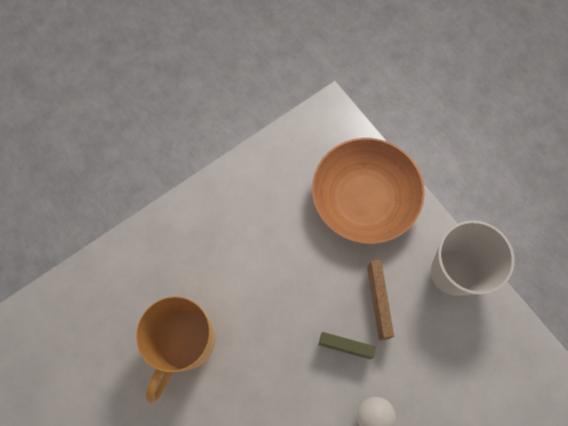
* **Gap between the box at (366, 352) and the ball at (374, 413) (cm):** 4.5
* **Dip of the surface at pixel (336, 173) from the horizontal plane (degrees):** 37
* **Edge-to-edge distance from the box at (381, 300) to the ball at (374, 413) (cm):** 6.9
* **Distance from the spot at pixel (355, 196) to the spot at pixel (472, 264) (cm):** 18.0
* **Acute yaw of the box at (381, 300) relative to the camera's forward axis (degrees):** 5
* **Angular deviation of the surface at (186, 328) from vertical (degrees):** 90
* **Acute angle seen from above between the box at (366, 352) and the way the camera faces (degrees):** 73
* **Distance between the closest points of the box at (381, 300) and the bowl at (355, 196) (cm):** 2.2
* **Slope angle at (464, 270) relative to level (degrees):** 0
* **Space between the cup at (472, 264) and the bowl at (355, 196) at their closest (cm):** 4.4
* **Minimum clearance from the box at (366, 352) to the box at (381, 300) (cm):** 1.3
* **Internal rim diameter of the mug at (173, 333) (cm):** 8.2
